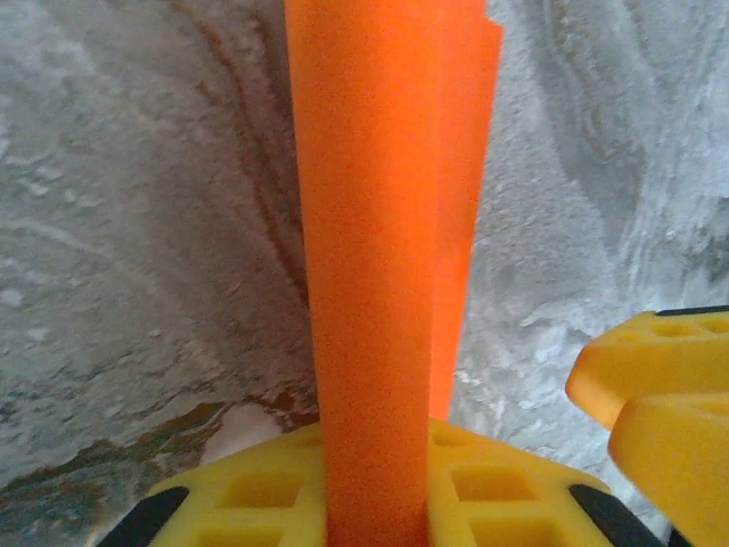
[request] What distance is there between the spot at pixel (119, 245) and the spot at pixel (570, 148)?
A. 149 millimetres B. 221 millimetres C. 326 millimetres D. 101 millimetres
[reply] A. 149 millimetres
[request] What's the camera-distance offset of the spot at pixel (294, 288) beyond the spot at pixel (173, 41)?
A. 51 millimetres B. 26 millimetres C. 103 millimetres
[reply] B. 26 millimetres
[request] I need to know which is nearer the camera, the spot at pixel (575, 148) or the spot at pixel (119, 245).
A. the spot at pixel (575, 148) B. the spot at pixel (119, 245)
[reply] B. the spot at pixel (119, 245)
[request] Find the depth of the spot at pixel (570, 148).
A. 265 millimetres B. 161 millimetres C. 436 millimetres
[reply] B. 161 millimetres
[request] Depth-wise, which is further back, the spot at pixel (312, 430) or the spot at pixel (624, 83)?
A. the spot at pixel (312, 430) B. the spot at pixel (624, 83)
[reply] B. the spot at pixel (624, 83)
